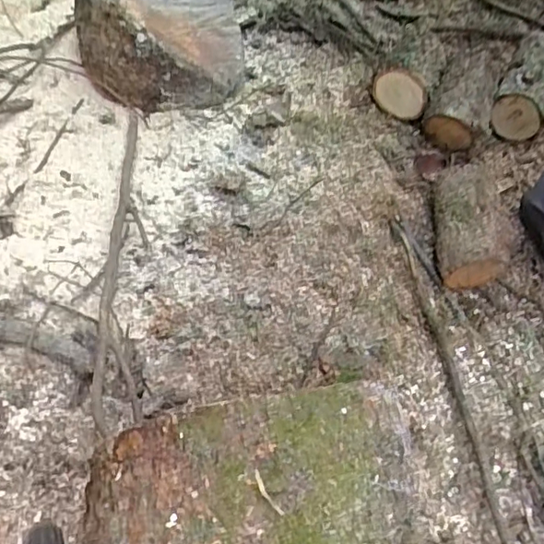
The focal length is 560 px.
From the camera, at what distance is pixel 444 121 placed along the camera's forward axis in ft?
4.057

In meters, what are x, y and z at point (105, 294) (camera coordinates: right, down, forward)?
(-0.274, 0.037, 0.926)

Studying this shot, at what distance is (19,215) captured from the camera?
1010mm

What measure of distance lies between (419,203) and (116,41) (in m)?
0.689

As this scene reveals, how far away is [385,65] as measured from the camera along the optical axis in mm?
1381

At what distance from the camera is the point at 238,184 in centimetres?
108.7

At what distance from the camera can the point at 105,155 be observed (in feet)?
3.637

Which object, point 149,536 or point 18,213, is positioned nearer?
point 149,536

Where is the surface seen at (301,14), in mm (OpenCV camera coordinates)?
(85, -735, 1606)

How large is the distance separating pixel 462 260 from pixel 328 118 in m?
0.542

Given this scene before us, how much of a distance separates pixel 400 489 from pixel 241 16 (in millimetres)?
1395

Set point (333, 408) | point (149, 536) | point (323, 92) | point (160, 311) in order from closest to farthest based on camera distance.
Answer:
point (149, 536), point (333, 408), point (160, 311), point (323, 92)

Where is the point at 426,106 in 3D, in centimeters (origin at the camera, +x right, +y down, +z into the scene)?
(35.9, -38.5, 130.9)

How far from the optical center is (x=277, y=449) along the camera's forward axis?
49.3cm

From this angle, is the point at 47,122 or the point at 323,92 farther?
the point at 323,92

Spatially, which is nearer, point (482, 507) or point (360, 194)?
point (482, 507)

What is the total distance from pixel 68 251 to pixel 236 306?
0.311m

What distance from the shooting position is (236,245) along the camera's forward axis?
1.021 m

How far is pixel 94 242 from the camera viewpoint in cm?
98.8

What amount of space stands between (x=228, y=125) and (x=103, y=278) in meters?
0.491

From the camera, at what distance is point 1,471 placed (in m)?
0.739

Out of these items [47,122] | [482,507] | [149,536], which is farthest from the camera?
[47,122]

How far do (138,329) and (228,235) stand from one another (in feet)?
0.812
